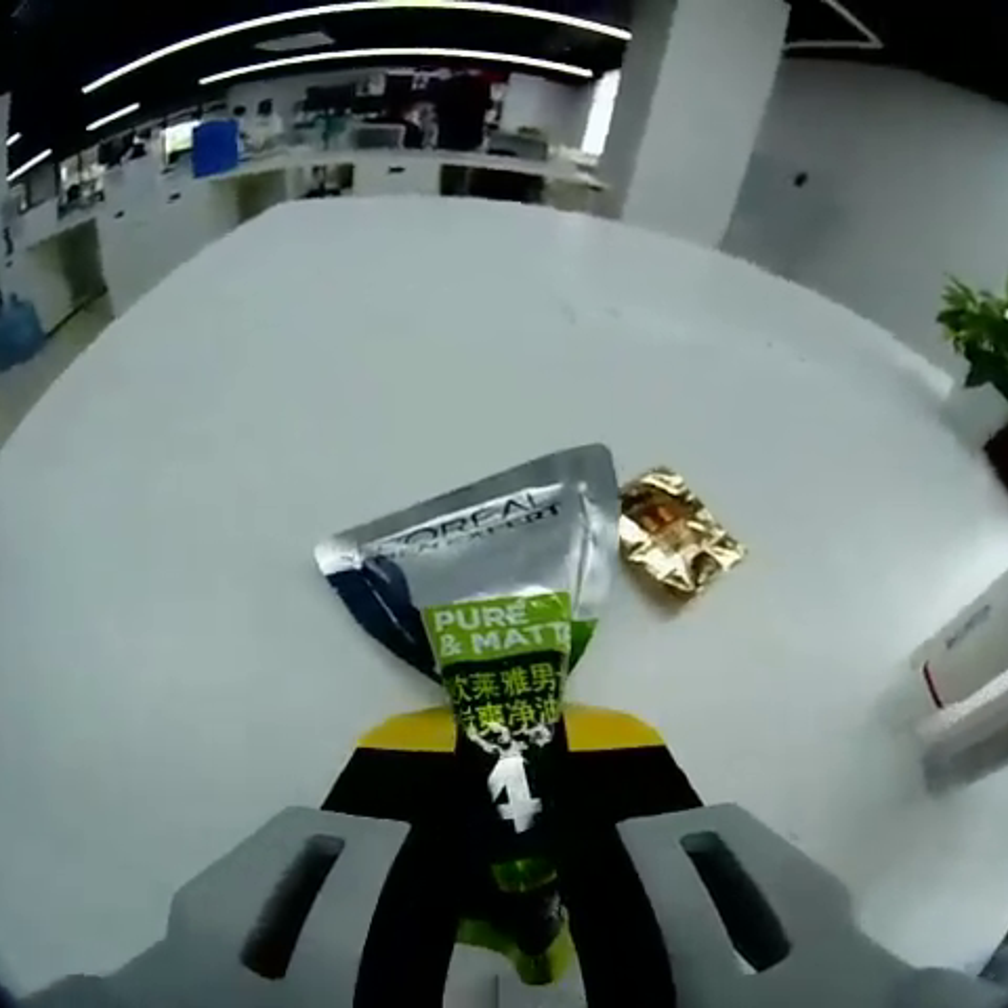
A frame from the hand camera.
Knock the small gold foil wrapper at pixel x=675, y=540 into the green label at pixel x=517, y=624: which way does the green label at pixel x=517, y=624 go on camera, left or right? left
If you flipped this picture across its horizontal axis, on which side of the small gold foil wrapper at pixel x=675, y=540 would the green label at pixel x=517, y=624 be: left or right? left
